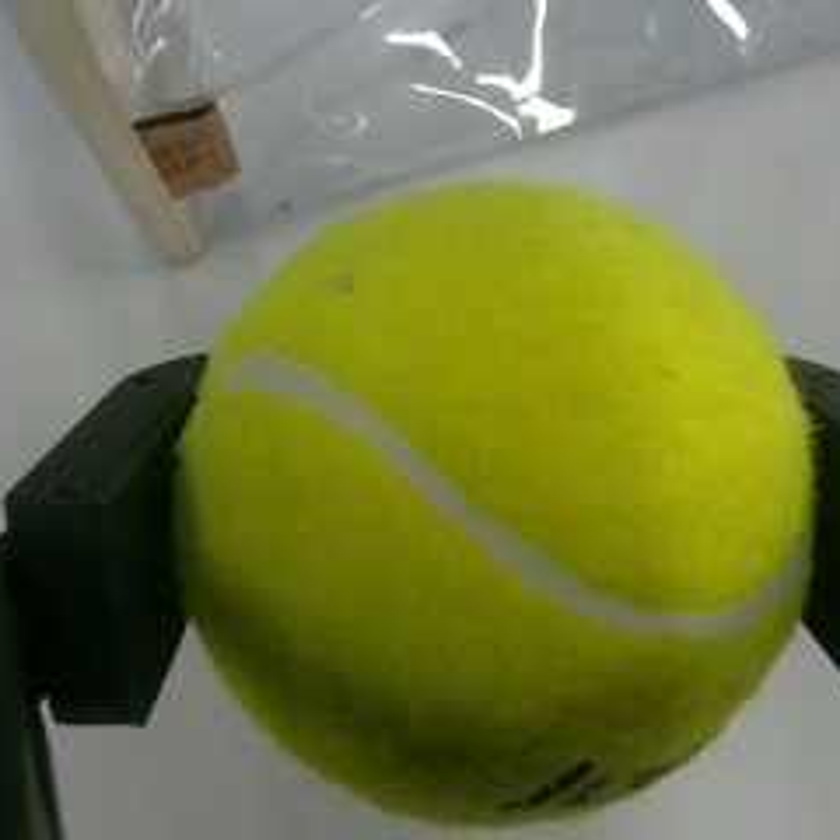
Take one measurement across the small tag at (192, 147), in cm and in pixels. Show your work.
Physical size ~ 1.7 cm
Endpoints: (154, 162), (227, 135)
Apparent size = sqrt((227 - 154)**2 + (162 - 135)**2) = 78 px
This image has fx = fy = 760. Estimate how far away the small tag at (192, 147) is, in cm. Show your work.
Depth = focal length * physical size / apparent size = 760 * 1.7 / 78 = 16.6 cm
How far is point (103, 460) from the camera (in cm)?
7.7
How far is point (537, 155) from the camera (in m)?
0.204
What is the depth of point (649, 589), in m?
0.064
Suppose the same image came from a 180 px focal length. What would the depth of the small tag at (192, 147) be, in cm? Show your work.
Depth = focal length * physical size / apparent size = 180 * 1.7 / 78 = 3.9 cm
